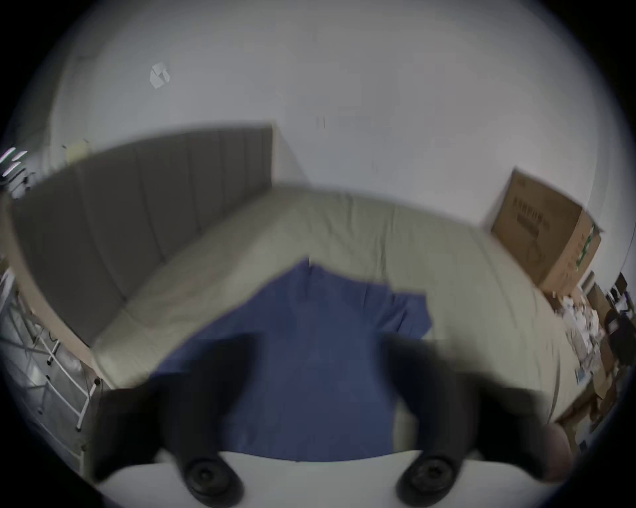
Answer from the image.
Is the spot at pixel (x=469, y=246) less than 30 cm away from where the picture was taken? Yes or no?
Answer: No.
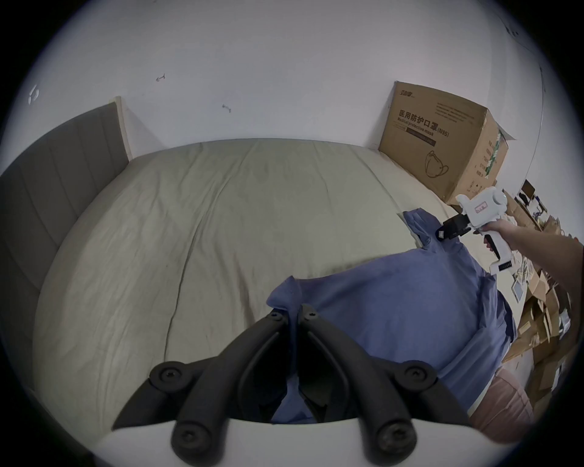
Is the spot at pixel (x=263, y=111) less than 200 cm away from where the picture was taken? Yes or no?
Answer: Yes.
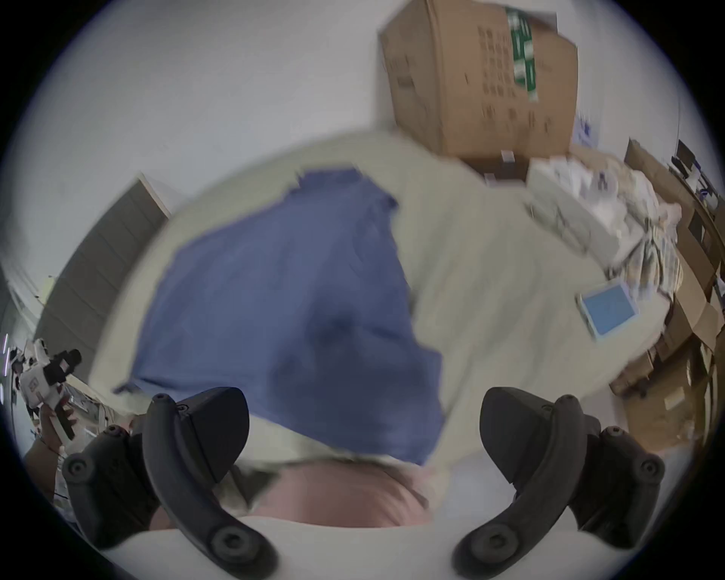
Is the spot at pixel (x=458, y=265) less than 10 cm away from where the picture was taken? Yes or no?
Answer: No.
